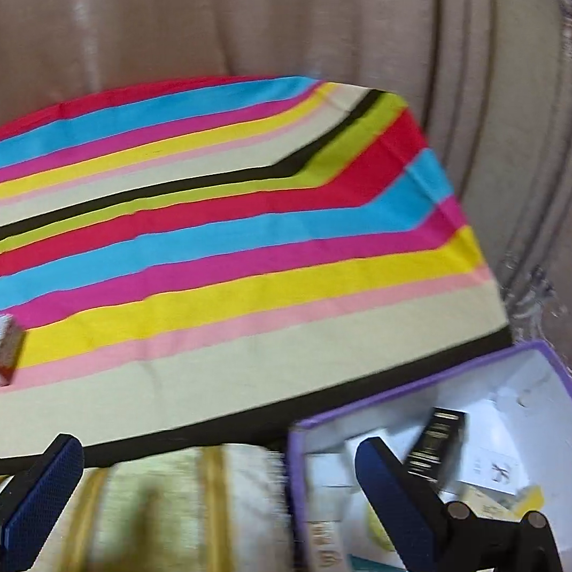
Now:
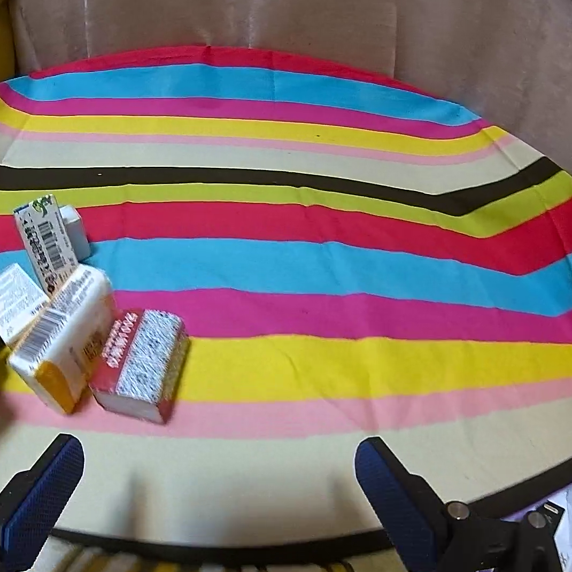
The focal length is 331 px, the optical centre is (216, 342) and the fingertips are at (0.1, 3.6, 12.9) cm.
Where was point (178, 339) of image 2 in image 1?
[9, 328]
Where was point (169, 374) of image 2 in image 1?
[5, 350]
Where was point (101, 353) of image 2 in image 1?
out of view
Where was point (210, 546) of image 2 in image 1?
[25, 457]
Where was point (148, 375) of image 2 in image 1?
out of view
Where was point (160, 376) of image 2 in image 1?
out of view
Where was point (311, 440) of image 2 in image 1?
[97, 375]
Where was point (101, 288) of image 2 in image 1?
out of view
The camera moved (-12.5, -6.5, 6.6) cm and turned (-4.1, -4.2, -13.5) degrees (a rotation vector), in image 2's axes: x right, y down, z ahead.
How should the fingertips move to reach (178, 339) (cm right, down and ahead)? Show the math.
Same point in image 1: (9, 328)
Lens distortion: too large to triangulate
Depth by eye ~ 18.1 cm
Right of the camera = (x - centre x) * depth / focal length = (178 - 216) * 18.1 / 331 = -2.1 cm
Down from the camera = (y - centre y) * depth / focal length = (339 - 342) * 18.1 / 331 = -0.2 cm
From the fingertips = (right, down, depth) - fingertips = (-2.1, -0.2, 18.1) - (0.1, 3.6, 12.9) = (-2.2, -3.8, 5.2) cm
Would the fingertips close on that exact spot? no
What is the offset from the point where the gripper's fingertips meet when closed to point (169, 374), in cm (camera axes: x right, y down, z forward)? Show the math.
Same point in image 1: (5, 350)
Lens distortion: too large to triangulate
Depth by eye ~ 17.0 cm
Right of the camera = (x - centre x) * depth / focal length = (169 - 216) * 17.0 / 331 = -2.4 cm
Down from the camera = (y - centre y) * depth / focal length = (374 - 342) * 17.0 / 331 = 1.6 cm
From the fingertips = (right, down, depth) - fingertips = (-2.4, 1.6, 17.0) - (0.1, 3.6, 12.9) = (-2.5, -2.0, 4.1) cm
Would the fingertips close on that exact spot? no
